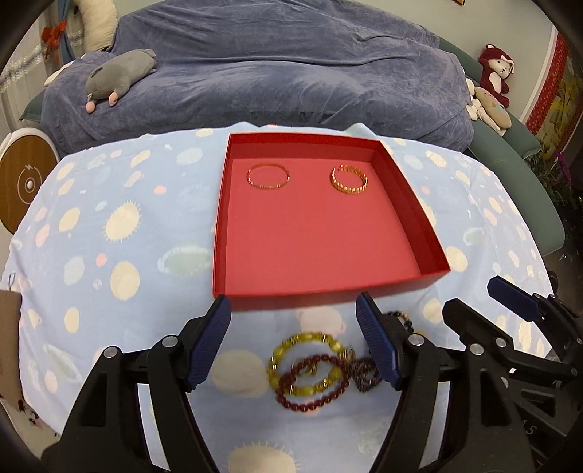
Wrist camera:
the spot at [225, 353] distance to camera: 18 cm
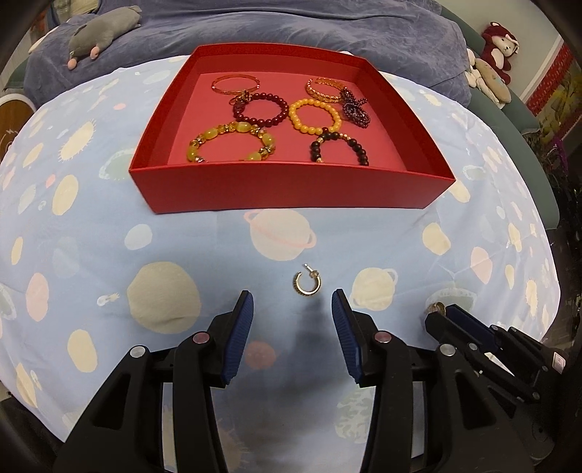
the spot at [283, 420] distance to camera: 10 cm
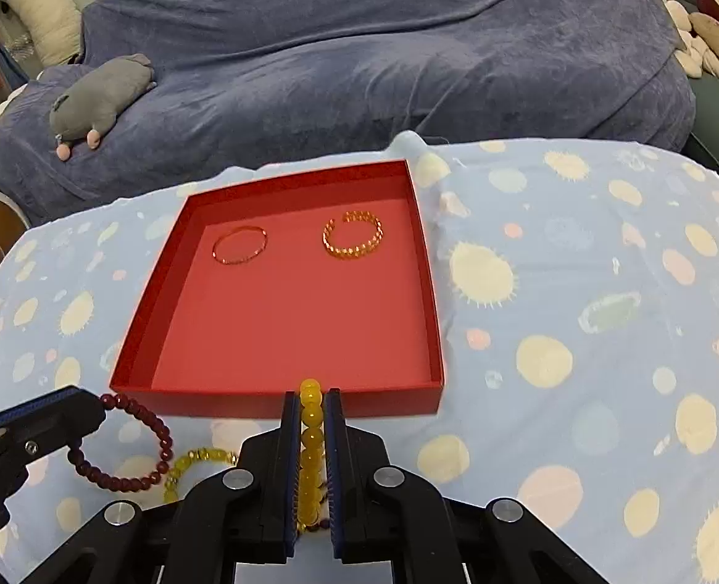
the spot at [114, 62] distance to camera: 94 cm
